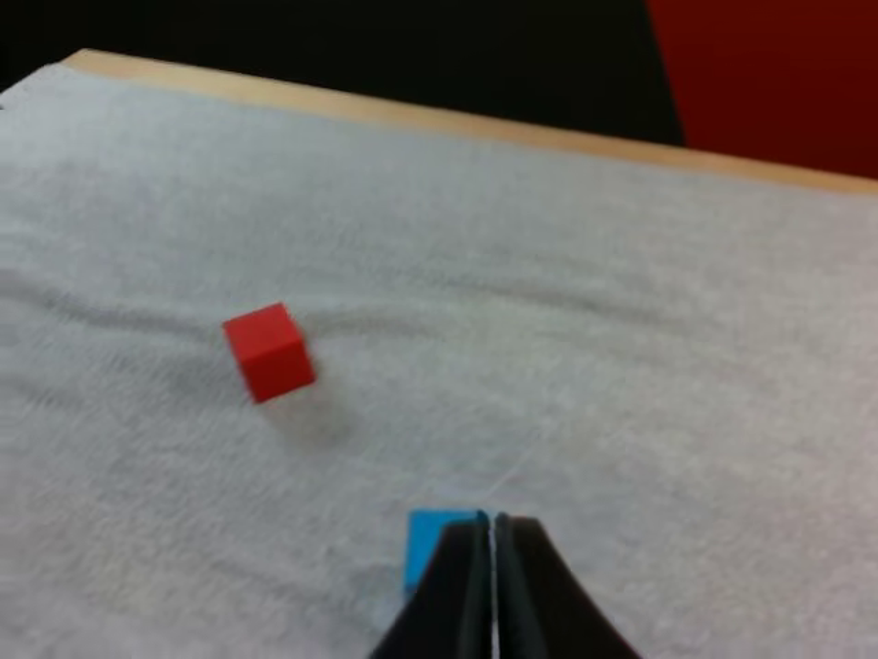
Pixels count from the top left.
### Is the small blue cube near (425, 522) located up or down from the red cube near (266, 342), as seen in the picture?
Down.

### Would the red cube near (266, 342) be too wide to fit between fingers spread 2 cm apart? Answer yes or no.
Yes.

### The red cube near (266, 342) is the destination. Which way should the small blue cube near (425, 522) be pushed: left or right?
Left.

